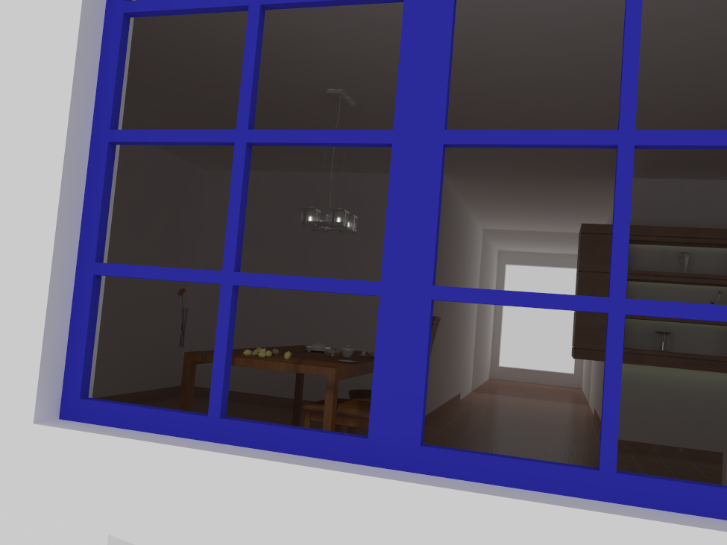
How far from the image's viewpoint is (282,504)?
1.37m

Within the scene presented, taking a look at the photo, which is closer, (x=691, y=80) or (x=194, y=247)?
(x=691, y=80)

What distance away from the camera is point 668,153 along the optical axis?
5.25 m

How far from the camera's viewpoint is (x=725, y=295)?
5786mm

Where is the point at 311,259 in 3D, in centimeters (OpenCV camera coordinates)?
(-55, -13, 697)

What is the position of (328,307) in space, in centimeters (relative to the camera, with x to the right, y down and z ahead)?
(-36, 36, 687)

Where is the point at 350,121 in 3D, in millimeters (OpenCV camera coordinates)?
(-98, -1159, 5084)

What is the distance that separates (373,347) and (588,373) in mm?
5036

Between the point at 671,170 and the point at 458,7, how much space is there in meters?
3.48

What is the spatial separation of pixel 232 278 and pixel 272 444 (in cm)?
39

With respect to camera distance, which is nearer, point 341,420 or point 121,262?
point 341,420

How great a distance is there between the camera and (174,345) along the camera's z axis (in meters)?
7.01

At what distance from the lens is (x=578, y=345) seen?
5.81 metres

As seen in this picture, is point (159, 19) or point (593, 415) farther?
point (593, 415)

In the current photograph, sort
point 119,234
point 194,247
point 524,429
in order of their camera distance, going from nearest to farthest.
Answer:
point 119,234
point 524,429
point 194,247

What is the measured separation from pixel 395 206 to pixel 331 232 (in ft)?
18.1

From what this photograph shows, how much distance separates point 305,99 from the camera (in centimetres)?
464

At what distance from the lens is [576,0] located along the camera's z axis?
293cm

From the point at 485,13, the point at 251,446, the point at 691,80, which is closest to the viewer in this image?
the point at 251,446

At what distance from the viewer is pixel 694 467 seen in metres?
5.50

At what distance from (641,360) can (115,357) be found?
15.3 ft

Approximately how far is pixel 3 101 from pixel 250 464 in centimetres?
110

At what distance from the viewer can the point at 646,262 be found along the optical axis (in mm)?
5989
